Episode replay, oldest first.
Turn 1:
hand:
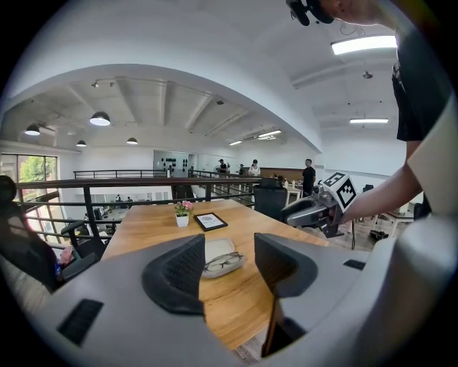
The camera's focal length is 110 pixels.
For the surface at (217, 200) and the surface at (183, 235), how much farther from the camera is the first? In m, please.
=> 0.64
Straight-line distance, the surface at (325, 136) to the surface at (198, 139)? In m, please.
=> 6.11
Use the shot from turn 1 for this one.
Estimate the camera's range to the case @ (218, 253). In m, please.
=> 0.36
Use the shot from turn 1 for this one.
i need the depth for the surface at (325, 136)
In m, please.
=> 3.48
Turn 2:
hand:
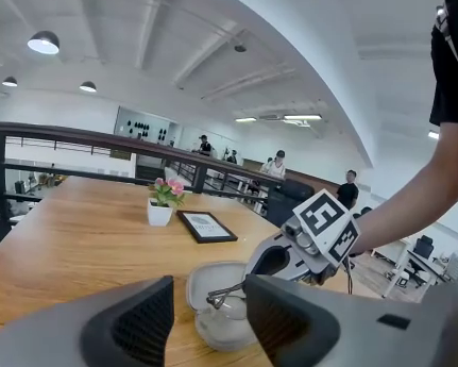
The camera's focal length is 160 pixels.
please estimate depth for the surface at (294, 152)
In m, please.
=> 5.32
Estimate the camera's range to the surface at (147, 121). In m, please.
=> 4.83
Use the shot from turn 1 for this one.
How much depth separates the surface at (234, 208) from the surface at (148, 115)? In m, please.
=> 2.86
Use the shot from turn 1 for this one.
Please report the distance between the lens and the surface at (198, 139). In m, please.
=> 5.53
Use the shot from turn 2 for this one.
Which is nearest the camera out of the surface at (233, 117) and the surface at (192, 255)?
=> surface at (192, 255)
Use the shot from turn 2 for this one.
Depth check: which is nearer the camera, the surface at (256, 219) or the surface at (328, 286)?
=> surface at (328, 286)
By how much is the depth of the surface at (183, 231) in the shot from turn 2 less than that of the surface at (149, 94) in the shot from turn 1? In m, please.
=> 2.13
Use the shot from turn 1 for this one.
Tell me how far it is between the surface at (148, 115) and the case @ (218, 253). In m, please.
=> 6.06
